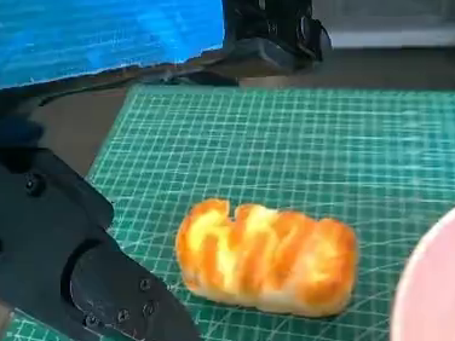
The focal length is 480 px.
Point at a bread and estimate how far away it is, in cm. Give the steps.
Location: (274, 261)
Endpoints: (175, 242), (355, 275)
Span in pixels = sqrt((355 - 175)^2 + (275 - 242)^2) = 183 px
Real span ≈ 11.0 cm
Distance from the camera = focal length * real span / span in pixels = 480 * 11.0 / 183 = 28.9 cm
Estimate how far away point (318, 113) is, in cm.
41.8
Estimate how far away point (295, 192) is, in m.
0.361
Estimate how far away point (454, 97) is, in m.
0.405
